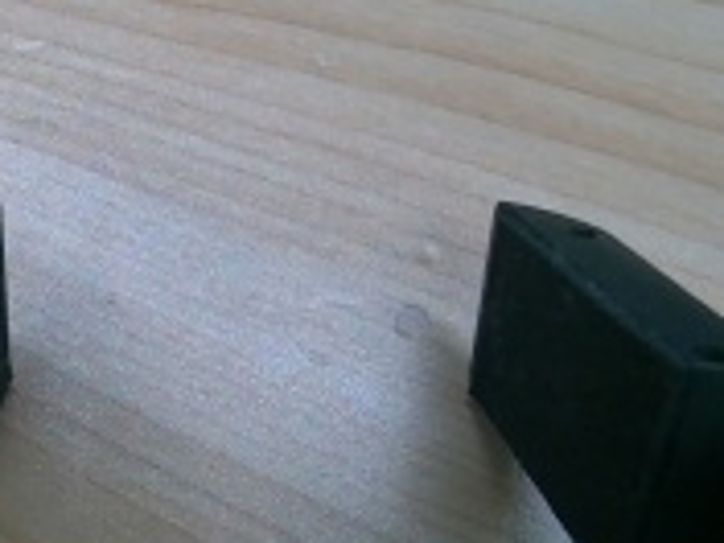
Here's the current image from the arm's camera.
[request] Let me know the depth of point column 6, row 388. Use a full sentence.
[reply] Seen from the camera, point column 6, row 388 lies at a depth of 10.3 cm.
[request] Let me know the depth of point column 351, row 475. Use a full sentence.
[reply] Seen from the camera, point column 351, row 475 lies at a depth of 10.7 cm.
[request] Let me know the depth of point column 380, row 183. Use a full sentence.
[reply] Seen from the camera, point column 380, row 183 lies at a depth of 12.7 cm.
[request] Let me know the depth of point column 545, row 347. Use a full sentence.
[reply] Seen from the camera, point column 545, row 347 lies at a depth of 8.7 cm.
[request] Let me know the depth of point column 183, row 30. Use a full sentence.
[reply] Seen from the camera, point column 183, row 30 lies at a depth of 13.2 cm.
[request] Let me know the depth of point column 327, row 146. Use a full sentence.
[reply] Seen from the camera, point column 327, row 146 lies at a depth of 12.8 cm.
